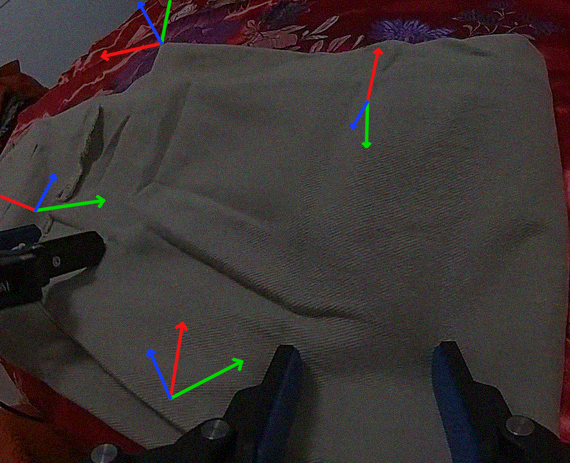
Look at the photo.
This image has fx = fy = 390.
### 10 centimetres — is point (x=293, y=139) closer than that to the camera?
no

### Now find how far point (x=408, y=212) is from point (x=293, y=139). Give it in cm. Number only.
6.6

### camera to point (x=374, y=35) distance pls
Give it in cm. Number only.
24.2

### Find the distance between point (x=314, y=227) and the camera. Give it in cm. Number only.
13.8

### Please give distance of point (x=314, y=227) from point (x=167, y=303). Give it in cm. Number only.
6.8

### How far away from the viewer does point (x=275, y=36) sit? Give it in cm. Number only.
30.2

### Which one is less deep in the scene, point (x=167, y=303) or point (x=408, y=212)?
point (x=408, y=212)

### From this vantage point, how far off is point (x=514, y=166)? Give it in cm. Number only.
11.9

